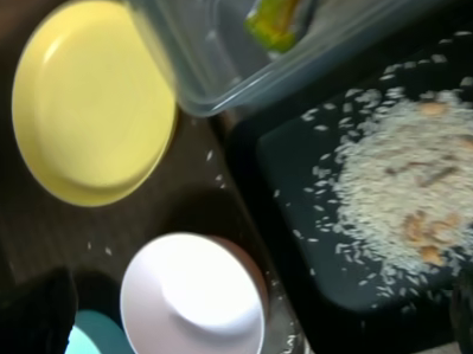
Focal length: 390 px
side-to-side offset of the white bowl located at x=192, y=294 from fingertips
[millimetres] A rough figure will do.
58mm left
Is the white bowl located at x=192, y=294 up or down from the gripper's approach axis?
down
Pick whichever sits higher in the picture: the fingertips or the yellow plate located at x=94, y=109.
the yellow plate located at x=94, y=109
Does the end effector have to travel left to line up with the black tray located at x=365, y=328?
no
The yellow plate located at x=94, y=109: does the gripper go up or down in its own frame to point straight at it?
down
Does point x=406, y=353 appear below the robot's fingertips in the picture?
yes
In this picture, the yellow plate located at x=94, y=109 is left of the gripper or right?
left
